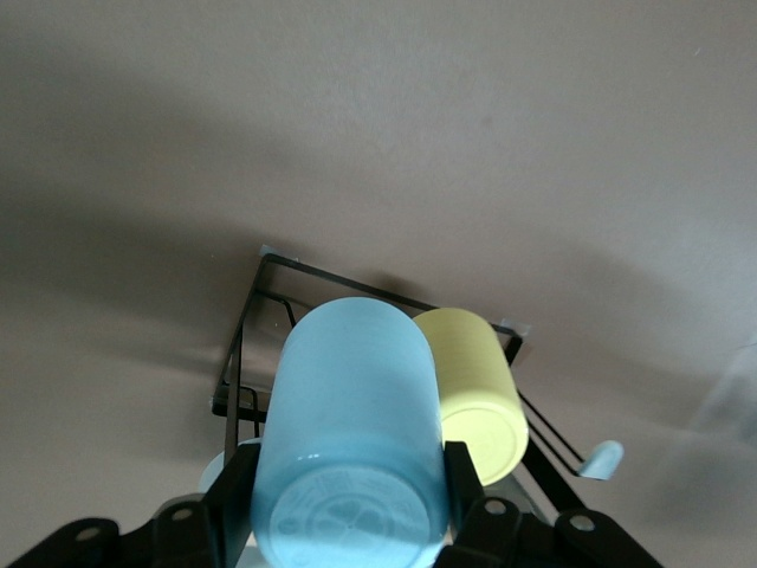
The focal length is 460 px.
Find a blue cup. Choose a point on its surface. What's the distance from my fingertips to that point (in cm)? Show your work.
Where the fingertips would meet: pixel (353, 462), depth ≈ 16.4 cm
Blue cup: pixel (350, 490), depth ≈ 11.7 cm
Forward = object depth − fingertip depth = 11.7 − 16.4 = -4.7 cm
Right of the fingertips ≈ 0.2 cm
Down from the fingertips ≈ -1.1 cm
Total distance = √(forward² + right² + down²) = √((-4.7)² + 0.2² + (-1.1)²) = 4.8 cm
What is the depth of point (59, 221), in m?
0.281
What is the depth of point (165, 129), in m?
0.277
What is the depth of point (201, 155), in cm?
28.8
